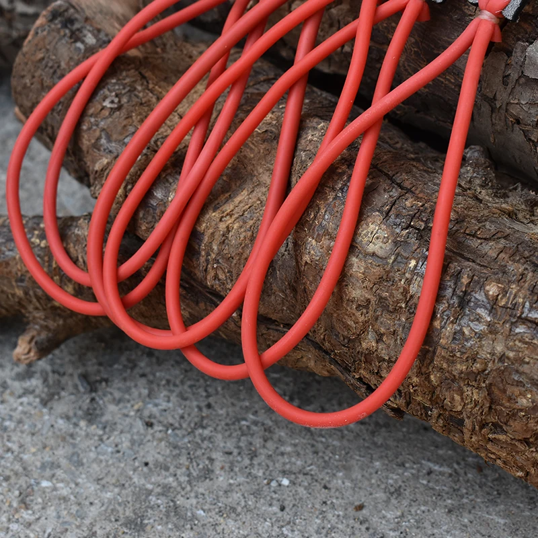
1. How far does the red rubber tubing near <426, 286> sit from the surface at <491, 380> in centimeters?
3.3 centimetres
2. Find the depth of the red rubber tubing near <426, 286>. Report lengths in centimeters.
27.1 centimetres
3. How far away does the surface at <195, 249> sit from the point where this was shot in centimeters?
32.5 centimetres
